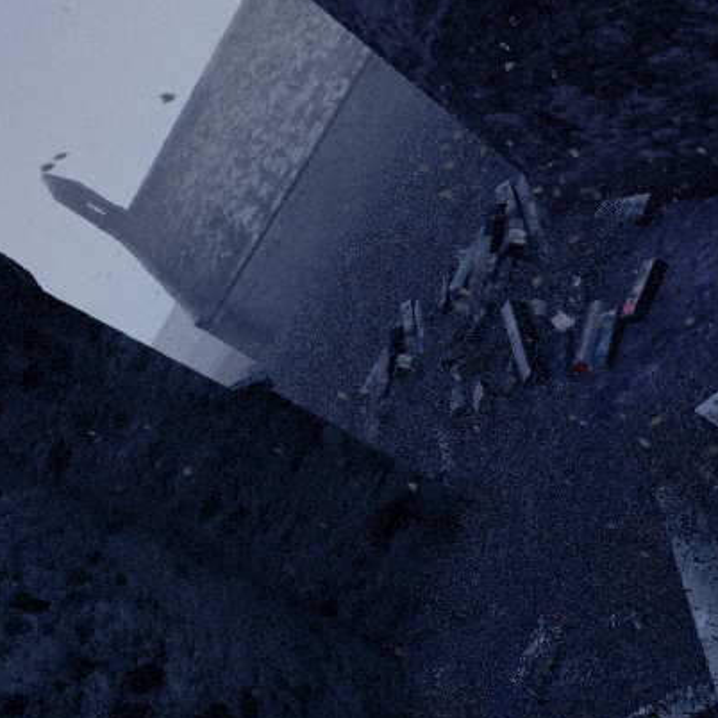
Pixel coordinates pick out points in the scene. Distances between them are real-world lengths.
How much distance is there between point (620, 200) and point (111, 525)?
16.7ft

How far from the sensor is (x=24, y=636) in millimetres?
2363

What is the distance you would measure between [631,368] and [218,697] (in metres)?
3.52

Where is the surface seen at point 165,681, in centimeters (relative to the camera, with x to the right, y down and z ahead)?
(-94, 157, 260)

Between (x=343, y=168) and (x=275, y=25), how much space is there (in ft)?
26.3

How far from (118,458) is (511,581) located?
2.69 meters

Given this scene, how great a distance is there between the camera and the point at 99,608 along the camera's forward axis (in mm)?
2766

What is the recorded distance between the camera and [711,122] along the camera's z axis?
152 inches

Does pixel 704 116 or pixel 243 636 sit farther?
pixel 704 116

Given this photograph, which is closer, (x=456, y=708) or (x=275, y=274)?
(x=456, y=708)

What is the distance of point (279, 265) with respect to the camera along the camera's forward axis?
25.2 metres

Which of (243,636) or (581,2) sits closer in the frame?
(243,636)

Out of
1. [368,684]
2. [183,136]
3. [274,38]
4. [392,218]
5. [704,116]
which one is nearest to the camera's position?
[368,684]

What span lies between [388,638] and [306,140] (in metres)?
23.3

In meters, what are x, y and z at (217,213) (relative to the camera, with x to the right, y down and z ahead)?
(-6.44, -6.44, 26.26)

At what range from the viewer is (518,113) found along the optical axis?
531 centimetres

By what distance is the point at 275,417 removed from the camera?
3.90 m

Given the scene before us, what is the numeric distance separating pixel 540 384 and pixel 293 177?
69.9 ft

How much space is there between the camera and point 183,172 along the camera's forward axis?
28086 mm

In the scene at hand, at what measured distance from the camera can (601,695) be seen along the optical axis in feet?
8.81

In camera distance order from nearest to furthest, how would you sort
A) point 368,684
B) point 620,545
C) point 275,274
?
point 620,545 → point 368,684 → point 275,274

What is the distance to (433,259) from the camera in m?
9.16

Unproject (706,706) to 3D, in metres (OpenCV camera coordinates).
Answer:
(1.27, 1.28, 2.03)
